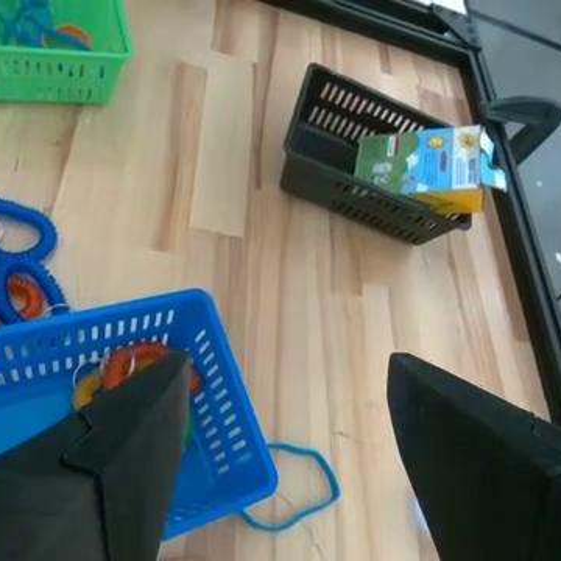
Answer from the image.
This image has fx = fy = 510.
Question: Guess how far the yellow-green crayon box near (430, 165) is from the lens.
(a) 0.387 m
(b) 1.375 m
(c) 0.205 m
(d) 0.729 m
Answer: a

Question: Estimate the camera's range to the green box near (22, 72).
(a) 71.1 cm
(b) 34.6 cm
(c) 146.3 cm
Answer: b

